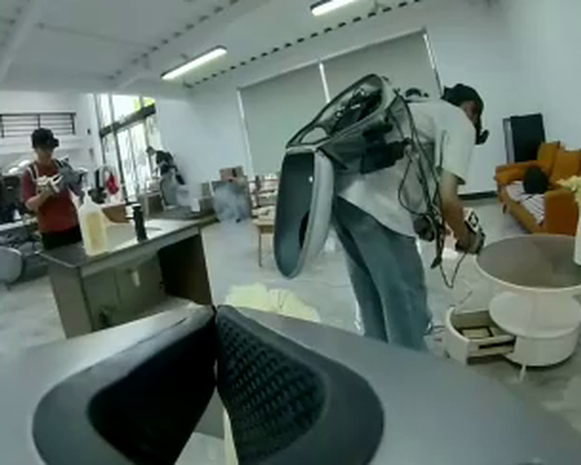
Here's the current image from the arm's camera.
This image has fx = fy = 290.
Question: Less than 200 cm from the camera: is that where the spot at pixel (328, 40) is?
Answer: nope

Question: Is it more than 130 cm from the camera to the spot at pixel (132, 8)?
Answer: yep

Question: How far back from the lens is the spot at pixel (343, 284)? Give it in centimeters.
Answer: 233.6 cm

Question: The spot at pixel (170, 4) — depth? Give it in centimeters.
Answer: 223.2 cm

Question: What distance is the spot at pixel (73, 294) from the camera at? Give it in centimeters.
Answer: 107.6 cm

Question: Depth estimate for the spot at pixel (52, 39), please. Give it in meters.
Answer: 2.040 m

